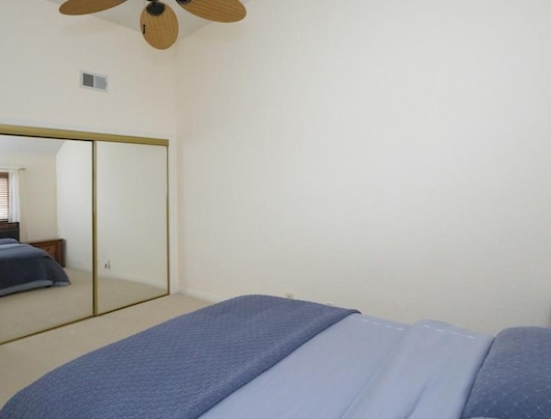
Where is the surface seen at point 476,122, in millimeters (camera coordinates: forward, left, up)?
(2345, -1305, 561)

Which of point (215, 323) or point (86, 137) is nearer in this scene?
point (215, 323)

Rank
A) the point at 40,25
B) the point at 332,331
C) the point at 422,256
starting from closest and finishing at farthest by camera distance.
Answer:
the point at 332,331, the point at 422,256, the point at 40,25

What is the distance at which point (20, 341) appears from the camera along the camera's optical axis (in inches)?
118

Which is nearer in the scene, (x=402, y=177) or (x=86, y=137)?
(x=402, y=177)

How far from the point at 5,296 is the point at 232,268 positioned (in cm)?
193

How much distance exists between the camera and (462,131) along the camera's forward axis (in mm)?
2398

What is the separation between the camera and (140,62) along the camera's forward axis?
3895 mm

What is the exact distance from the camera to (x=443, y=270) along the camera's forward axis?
8.19 ft

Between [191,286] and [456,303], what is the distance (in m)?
2.79

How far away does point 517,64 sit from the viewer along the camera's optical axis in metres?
2.21

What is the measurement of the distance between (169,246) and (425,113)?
306 centimetres

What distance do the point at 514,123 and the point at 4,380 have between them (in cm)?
366

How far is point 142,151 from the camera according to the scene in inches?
157

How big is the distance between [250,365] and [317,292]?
1.96 meters

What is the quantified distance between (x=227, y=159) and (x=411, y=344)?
9.06ft

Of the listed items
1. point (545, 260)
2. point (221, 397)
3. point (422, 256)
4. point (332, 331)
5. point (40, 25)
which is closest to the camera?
point (221, 397)

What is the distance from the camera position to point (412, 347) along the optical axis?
1369mm

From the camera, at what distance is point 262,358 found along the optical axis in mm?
1283

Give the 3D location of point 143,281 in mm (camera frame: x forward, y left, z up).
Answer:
(4017, 1456, -792)

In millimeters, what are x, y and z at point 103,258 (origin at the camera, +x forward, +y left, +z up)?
(3647, 1725, -491)

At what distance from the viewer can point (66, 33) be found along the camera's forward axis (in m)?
3.31
